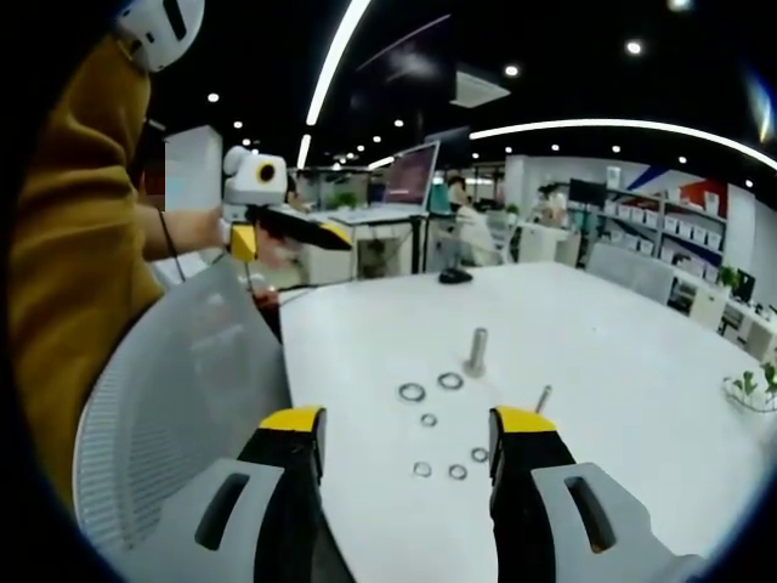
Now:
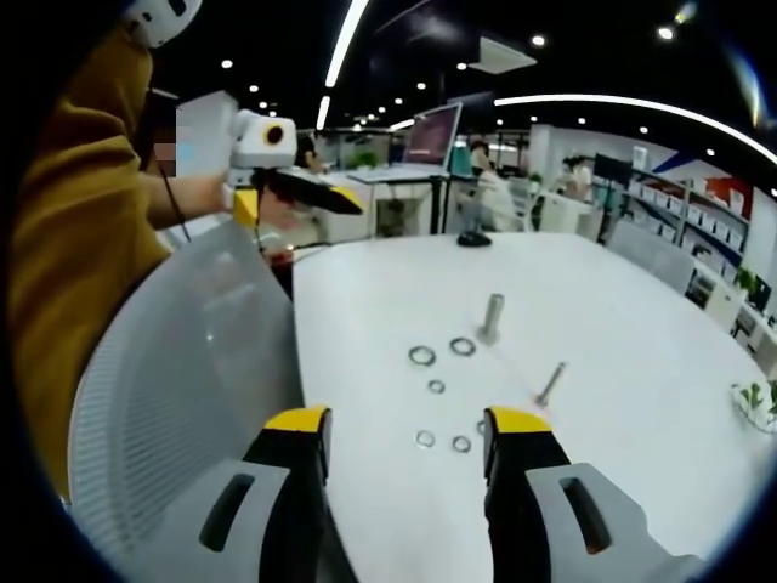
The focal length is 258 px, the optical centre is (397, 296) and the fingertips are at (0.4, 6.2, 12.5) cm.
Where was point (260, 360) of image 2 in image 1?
[250, 400]
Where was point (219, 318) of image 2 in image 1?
[211, 357]
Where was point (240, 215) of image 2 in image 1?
[239, 250]
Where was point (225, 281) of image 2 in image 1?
[215, 320]
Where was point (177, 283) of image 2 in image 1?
[174, 320]
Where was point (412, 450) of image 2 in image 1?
[409, 480]
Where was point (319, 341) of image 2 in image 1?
[310, 381]
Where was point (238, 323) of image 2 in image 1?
[229, 363]
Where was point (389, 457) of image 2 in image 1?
[387, 488]
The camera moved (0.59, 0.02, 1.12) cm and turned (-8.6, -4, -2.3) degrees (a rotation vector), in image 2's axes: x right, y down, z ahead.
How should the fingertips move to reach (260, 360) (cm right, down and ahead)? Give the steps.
Same point in image 1: (250, 400)
Lens distortion: too large to triangulate
Depth by eye: about 26.5 cm
Right of the camera: about -16.1 cm
Down from the camera: about 7.4 cm
From the fingertips = (right, down, depth) - fingertips = (-16.1, 7.4, 26.5) - (0.4, 6.2, 12.5) = (-16.5, 1.2, 14.0) cm
Is that point where the fingertips would close? no
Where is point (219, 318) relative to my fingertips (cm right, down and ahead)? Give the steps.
Same point in image 1: (211, 357)
Lens distortion: too large to triangulate
Depth by eye: about 22.3 cm
Right of the camera: about -18.8 cm
Down from the camera: about 2.3 cm
From the fingertips = (right, down, depth) - fingertips = (-18.8, 2.3, 22.3) - (0.4, 6.2, 12.5) = (-19.2, -3.9, 9.8) cm
Is that point where the fingertips would close? no
